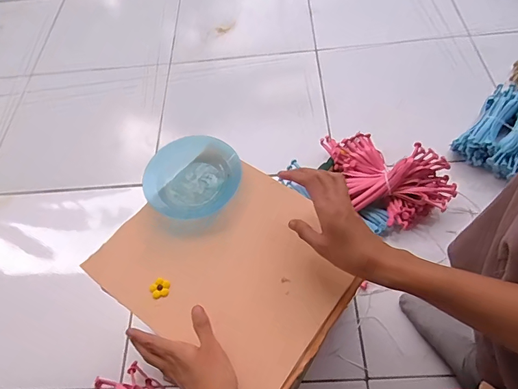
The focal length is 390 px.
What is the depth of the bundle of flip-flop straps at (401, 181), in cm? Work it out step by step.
Edge pixels: (330, 169), (457, 191)
Real size ≈ 24.5 cm
Size in the image = √((457 − 330)² + (191 − 169)²) = 129 px
Depth = focal length × real size / size in the image = 390 × 24.5 / 129 = 74.1 cm
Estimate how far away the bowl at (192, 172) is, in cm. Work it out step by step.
Edge pixels: (142, 177), (241, 177)
Real size ≈ 13.3 cm
Size in the image = 241 − 142 = 99 px
Depth = focal length × real size / size in the image = 390 × 13.3 / 99 = 52.4 cm
